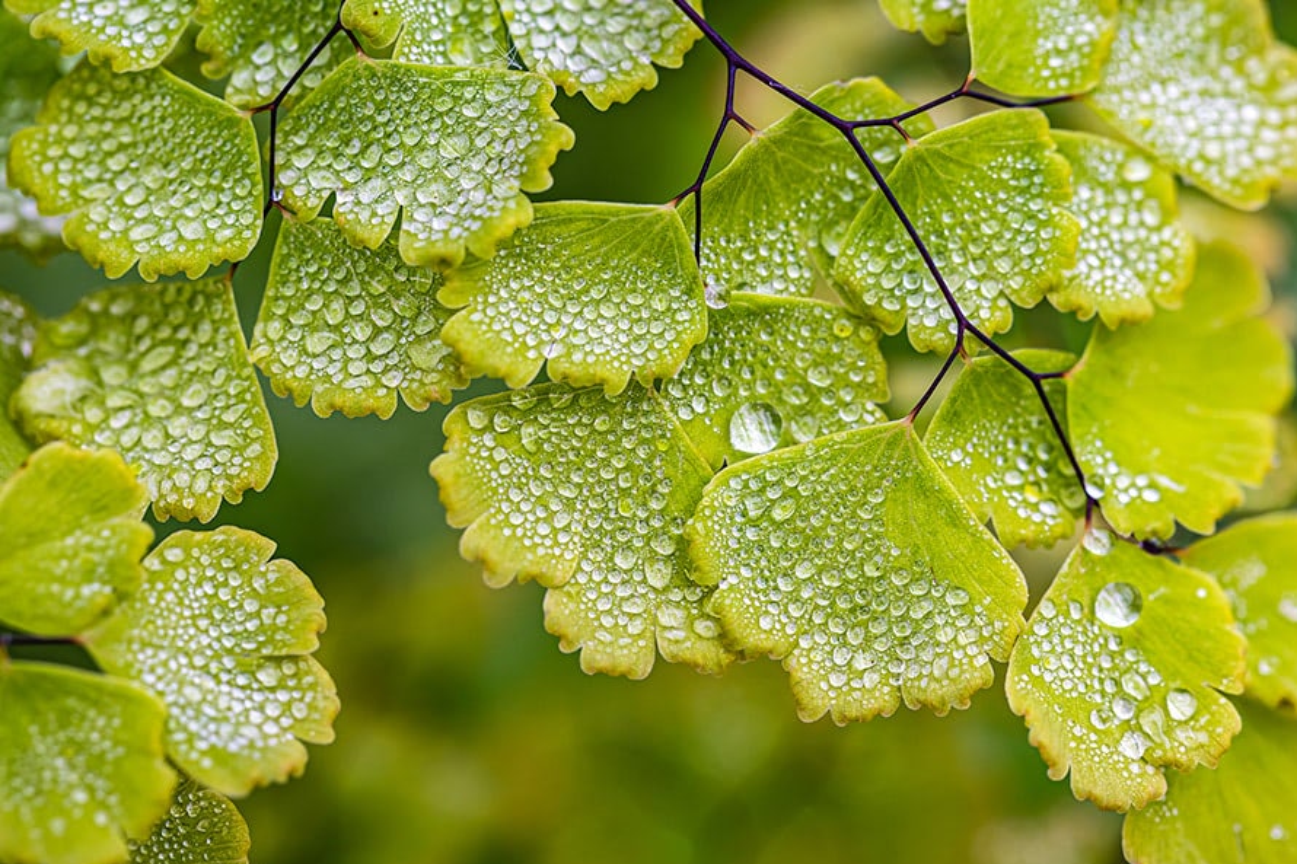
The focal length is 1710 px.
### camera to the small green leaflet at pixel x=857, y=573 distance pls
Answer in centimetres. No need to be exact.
about 8 cm

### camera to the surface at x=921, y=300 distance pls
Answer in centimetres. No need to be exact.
about 8 cm

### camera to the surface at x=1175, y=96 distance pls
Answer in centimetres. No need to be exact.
about 8 cm

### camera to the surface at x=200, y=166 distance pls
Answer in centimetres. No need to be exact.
about 8 cm

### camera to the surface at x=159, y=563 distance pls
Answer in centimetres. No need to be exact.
about 7 cm

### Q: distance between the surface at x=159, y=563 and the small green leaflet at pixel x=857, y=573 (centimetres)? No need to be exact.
about 3 cm

